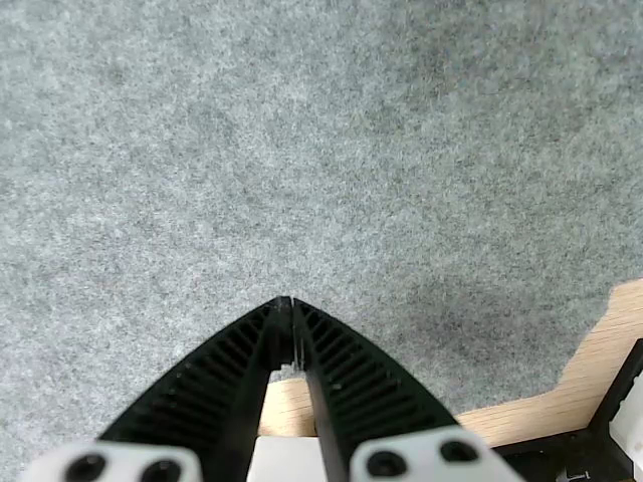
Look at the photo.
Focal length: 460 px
What's the range from the camera to the surface at (38, 338), in mm? Format: JSON
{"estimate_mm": 245}
What's the range from the camera to the surface at (106, 133), in mm? Format: JSON
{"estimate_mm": 212}
What's the range from the camera to the surface at (403, 118), in mm? Format: JSON
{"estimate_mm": 208}
